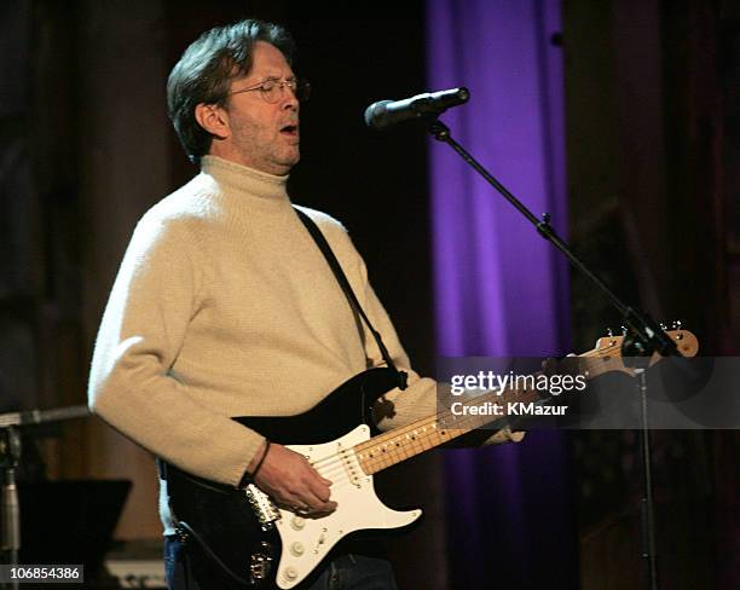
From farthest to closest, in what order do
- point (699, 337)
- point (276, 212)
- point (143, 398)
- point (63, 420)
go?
point (63, 420) > point (699, 337) > point (276, 212) > point (143, 398)

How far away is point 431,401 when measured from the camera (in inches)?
203

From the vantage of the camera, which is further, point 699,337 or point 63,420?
point 63,420

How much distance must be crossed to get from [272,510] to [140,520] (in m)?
4.37

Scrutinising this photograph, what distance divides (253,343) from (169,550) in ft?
1.52

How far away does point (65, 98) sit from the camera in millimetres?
8961

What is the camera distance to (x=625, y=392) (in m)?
5.85

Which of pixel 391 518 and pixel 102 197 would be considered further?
pixel 102 197

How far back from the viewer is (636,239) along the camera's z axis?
698 cm

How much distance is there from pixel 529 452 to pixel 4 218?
266cm

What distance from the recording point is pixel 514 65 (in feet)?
24.5

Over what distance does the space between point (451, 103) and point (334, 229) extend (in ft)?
3.71

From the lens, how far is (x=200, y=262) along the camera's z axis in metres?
4.69

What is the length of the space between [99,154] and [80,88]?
0.27 metres

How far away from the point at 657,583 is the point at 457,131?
3.43 metres

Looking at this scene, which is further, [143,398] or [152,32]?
[152,32]

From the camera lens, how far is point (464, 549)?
298 inches

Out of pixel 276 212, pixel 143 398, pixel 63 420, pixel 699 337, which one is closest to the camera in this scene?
pixel 143 398

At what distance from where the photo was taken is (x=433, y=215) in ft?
25.4

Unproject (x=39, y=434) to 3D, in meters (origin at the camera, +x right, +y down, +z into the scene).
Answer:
(-1.25, 0.53, 8.49)

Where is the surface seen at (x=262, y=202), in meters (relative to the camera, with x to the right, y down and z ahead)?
(-0.24, -0.21, 5.10)

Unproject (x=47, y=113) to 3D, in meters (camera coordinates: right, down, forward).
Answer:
(-1.28, -0.72, 8.93)

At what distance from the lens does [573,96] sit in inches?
286
